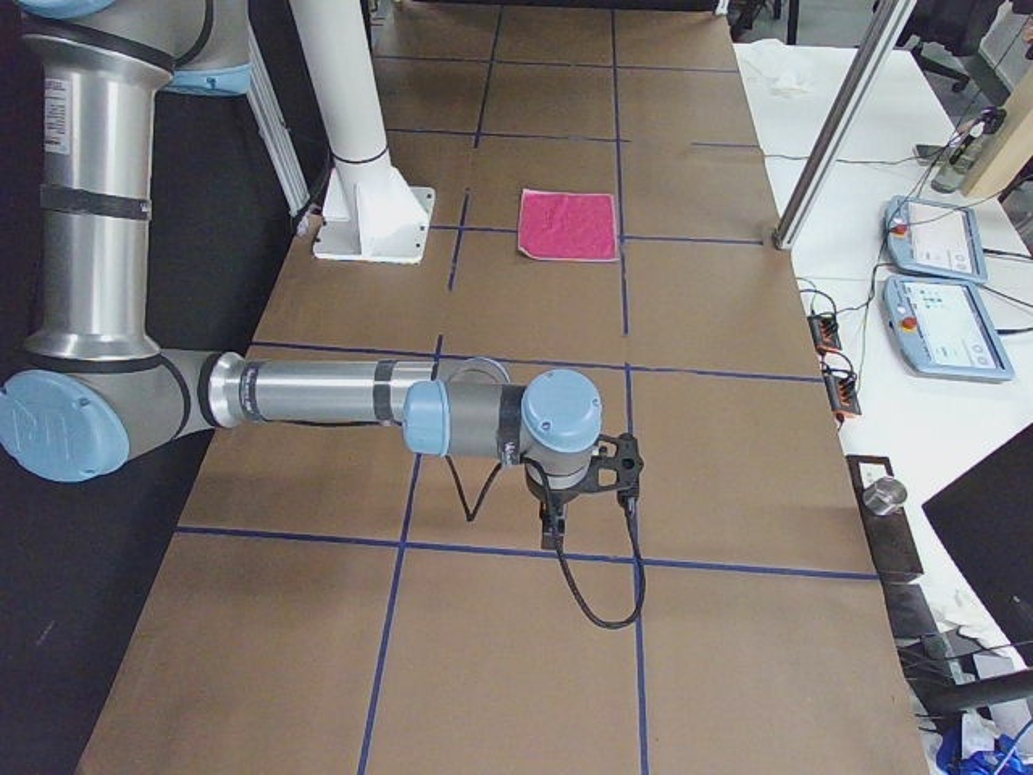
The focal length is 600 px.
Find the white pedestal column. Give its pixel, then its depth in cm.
(368, 212), 136.2 cm
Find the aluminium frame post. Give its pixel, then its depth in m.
(886, 25), 1.016 m
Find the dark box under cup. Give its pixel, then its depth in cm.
(894, 548), 105.5 cm
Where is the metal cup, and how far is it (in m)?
(886, 496), 1.079 m
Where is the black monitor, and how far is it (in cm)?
(985, 515), 88.3 cm
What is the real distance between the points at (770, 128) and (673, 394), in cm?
120.2
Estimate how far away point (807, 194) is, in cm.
129.8
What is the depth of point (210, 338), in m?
1.278
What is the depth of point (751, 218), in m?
1.504
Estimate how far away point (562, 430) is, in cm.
54.5
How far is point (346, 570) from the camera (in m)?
0.997
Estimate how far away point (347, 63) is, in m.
1.101
